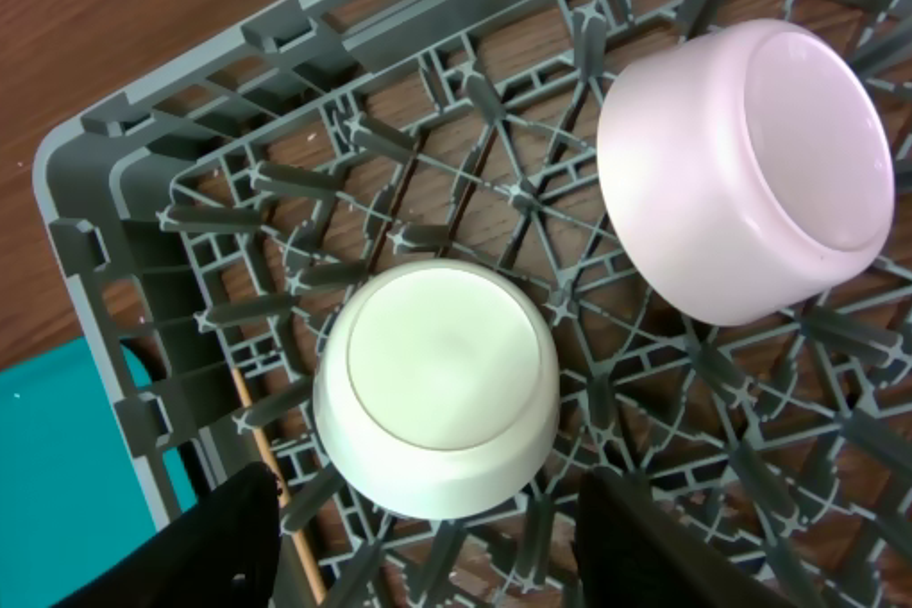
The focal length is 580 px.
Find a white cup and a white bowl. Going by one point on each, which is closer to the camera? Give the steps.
White cup: at (746, 161), depth ≈ 18.2 cm
White bowl: at (437, 378), depth ≈ 23.7 cm
Comparison: 18.2 < 23.7
Closer: white cup
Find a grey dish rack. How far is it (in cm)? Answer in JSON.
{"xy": [167, 185], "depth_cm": 35.6}
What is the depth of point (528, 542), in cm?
27.1
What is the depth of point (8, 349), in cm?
43.0
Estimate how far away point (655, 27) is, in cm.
29.4
